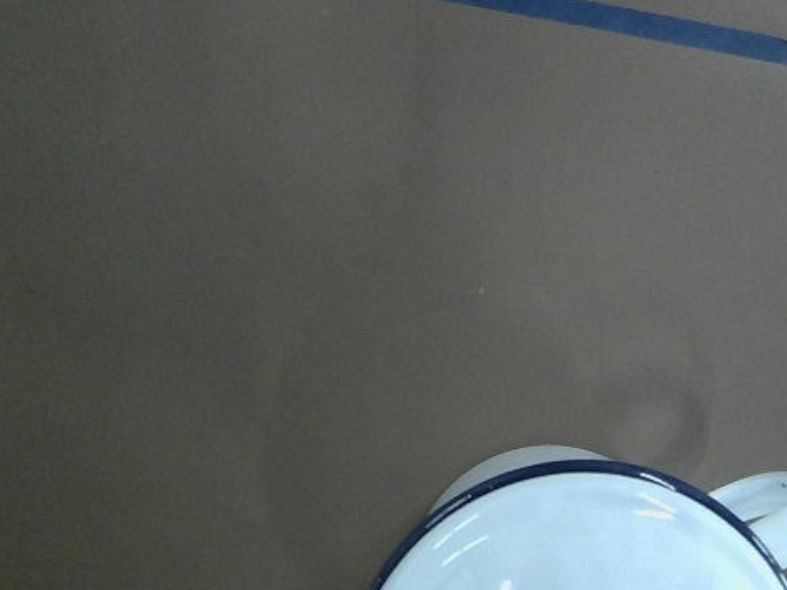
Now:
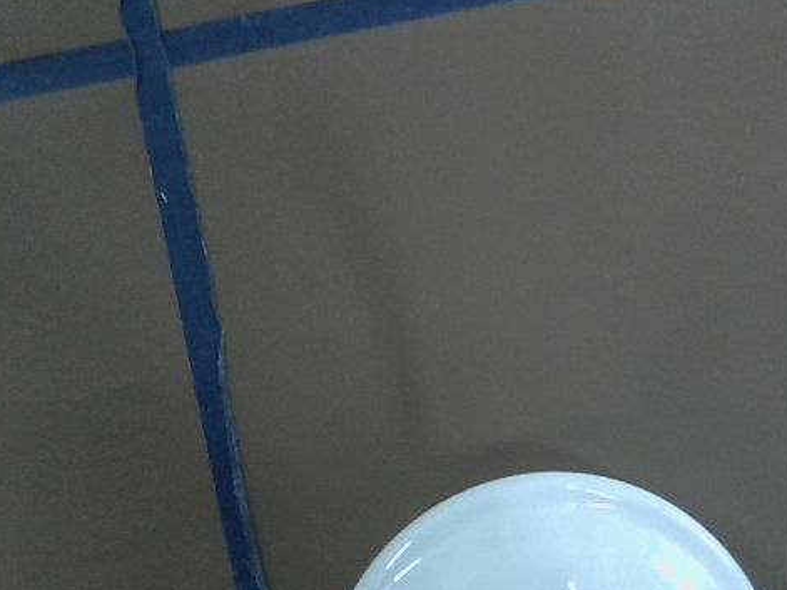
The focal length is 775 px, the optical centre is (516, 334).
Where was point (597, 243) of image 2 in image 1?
[221, 139]
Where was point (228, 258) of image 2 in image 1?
out of view
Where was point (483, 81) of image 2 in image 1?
[191, 5]
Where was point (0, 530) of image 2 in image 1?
out of view
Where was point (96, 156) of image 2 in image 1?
out of view
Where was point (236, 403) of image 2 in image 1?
out of view
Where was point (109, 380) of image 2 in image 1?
out of view
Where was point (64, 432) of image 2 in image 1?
out of view
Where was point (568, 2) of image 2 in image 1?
out of view
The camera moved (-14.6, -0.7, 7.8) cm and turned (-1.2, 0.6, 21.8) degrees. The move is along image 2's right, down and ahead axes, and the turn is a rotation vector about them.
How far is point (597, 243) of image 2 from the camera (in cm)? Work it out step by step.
Match in image 1: (221, 139)
Lens distortion: small
Without the rotation = (221, 139) rotated by (1.2, -0.6, -21.8) degrees = (156, 248)
Parallax in x = 156 - 597 = -441 px
Pixels from centre = 156 - 516 = -360 px
Depth = (focal length * move right - pixels from centre * move ahead) / parallax = (775 * (-14.6) - (-360) * 7.8) / (-441) = (-11315 - (-2808)) / (-441) = -8507 / (-441) = 19.3 cm
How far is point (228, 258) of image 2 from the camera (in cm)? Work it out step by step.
Match in image 1: out of view, so can't triangulate
Depth by eye ≈ 19.0 cm
